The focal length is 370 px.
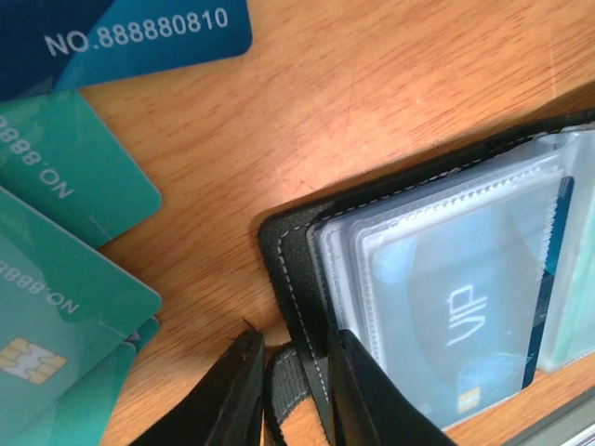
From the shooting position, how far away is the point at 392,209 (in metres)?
0.08

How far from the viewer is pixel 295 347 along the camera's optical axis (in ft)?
0.31

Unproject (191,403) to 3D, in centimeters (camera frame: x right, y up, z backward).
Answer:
(-1.7, -3.0, -5.9)

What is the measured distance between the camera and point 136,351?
0.275ft

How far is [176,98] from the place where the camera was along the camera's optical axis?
0.209 ft

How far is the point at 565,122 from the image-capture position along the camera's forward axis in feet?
0.30

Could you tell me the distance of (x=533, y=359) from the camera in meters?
0.12

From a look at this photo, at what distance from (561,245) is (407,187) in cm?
5.0

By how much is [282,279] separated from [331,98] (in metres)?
0.04

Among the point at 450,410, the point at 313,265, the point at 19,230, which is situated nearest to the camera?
the point at 19,230

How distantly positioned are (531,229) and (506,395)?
0.07 metres

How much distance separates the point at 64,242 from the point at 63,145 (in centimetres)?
1.7

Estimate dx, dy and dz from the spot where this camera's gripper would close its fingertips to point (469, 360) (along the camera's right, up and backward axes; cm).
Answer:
(5.2, -0.8, -1.3)

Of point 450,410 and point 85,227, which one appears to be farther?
point 450,410

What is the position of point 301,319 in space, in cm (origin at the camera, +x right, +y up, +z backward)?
(0.2, -2.4, -9.0)

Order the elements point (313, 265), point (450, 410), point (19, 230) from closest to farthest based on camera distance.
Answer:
point (19, 230), point (313, 265), point (450, 410)

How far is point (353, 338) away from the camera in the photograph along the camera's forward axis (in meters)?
0.09

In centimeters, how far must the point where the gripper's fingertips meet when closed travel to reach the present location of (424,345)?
3.5

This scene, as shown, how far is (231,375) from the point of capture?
0.223 ft

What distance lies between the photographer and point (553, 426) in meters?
0.20

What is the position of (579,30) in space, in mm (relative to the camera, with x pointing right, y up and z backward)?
(66, 44, -83)

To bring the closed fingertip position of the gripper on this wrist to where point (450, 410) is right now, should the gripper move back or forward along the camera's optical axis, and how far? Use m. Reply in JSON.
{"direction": "forward", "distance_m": 0.024}

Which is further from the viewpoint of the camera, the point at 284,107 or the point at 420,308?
the point at 420,308

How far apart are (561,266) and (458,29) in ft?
0.24

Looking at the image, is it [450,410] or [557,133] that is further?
[450,410]

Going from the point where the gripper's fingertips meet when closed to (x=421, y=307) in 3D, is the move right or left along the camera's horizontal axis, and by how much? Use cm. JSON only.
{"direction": "right", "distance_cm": 3.1}

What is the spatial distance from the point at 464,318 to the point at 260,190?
0.216 ft
